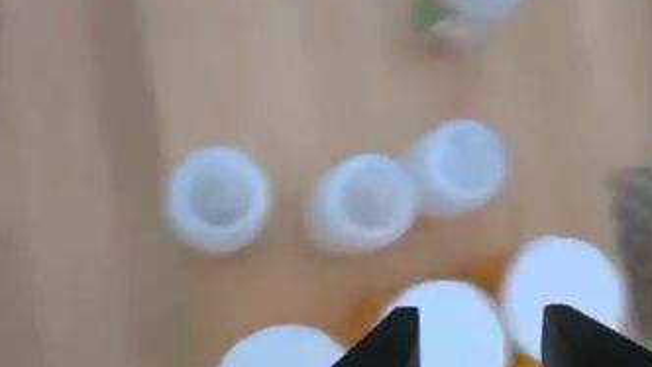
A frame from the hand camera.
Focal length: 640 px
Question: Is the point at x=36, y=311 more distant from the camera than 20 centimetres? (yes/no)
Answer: yes

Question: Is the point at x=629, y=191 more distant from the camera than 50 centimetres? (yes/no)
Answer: no

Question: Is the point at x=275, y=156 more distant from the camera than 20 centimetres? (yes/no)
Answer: yes

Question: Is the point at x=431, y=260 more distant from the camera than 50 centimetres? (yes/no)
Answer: no

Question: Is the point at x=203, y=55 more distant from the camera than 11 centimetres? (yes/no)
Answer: yes

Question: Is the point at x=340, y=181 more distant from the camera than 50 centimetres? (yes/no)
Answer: no

